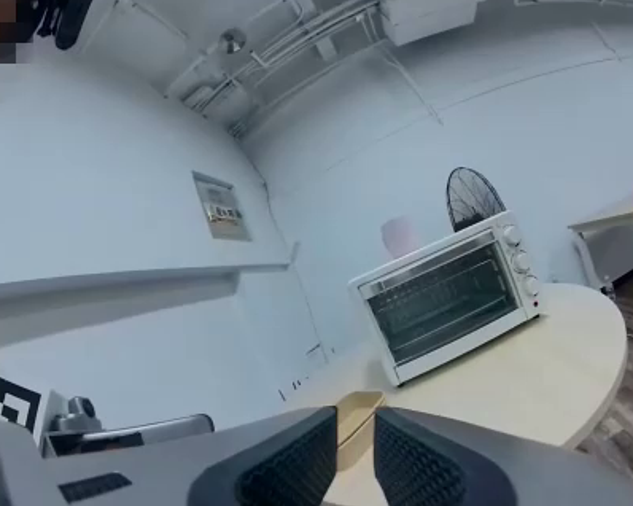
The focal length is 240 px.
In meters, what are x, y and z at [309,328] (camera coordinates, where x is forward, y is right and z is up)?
(2.010, -0.072, -0.648)

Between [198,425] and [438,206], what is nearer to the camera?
[198,425]

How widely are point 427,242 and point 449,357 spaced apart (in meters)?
1.579

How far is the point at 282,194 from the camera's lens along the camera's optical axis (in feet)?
7.869

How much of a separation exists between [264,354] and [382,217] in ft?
4.676

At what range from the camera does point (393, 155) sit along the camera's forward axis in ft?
6.541

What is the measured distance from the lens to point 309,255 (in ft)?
7.378

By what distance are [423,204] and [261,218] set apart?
1.413 m

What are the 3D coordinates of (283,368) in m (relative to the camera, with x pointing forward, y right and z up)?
(1.528, -0.241, -0.776)

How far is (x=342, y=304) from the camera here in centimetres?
209.6

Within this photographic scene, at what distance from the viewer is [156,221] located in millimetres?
1207

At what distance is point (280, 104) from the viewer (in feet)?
7.873

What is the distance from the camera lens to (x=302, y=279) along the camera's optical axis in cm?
226.1

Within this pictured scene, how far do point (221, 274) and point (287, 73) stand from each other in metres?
2.039

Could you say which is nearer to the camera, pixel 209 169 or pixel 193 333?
pixel 193 333

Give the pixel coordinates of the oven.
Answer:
[455,298]

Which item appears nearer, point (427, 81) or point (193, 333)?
point (193, 333)

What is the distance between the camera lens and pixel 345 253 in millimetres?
2114
